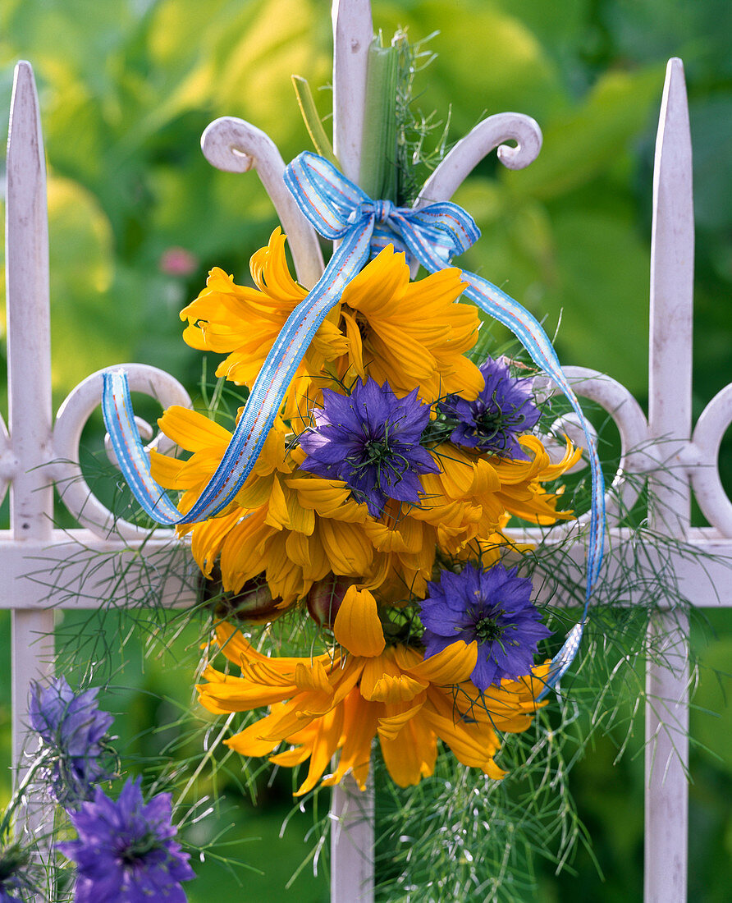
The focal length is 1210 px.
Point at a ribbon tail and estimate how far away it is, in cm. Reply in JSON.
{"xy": [253, 408], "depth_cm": 39.2}
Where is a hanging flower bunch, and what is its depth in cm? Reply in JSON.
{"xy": [372, 523], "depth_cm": 39.7}
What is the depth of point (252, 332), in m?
0.405
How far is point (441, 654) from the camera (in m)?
0.401
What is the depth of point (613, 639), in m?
0.478
